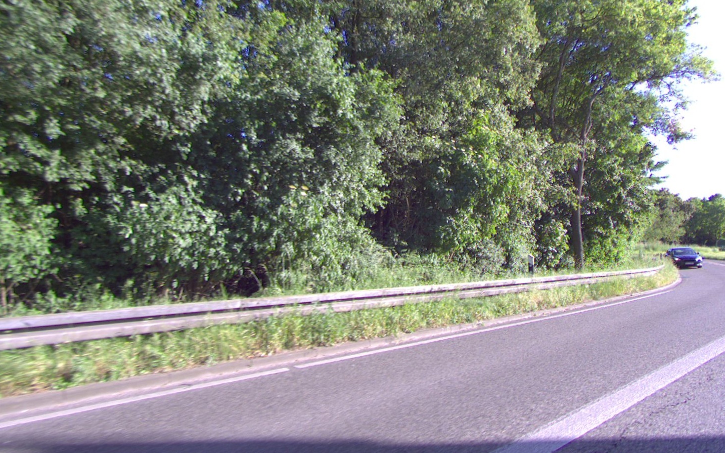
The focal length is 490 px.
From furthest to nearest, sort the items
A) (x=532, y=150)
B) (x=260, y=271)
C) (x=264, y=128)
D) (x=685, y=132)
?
(x=685, y=132) → (x=532, y=150) → (x=260, y=271) → (x=264, y=128)

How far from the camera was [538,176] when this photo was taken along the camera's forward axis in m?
15.5

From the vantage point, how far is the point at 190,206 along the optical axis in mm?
8718

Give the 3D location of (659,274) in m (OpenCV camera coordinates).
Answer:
(11.55, 1.80, 19.69)

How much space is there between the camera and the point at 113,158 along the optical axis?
912 centimetres

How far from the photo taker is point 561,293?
11.9 metres

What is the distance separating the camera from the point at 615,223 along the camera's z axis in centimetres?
2222

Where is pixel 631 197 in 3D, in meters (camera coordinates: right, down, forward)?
(11.87, -1.22, 22.40)

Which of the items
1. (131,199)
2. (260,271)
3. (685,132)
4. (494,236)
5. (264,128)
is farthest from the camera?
(685,132)

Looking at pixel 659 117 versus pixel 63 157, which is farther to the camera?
pixel 659 117

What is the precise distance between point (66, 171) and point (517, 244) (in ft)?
43.9

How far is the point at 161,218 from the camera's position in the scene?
27.0ft

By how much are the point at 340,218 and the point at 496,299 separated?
146 inches

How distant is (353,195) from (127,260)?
16.1 feet

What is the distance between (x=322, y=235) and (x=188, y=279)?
3.00 m

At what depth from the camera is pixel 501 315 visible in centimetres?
986

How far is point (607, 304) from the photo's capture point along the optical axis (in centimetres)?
1266

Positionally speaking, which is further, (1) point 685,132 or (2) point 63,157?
(1) point 685,132

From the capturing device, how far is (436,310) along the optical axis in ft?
28.4

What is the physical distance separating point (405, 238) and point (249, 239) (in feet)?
18.7

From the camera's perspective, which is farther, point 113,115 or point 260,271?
point 260,271

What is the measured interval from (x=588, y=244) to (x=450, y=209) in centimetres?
1166

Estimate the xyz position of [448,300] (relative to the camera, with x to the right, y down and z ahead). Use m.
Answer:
(1.55, 1.30, 8.99)
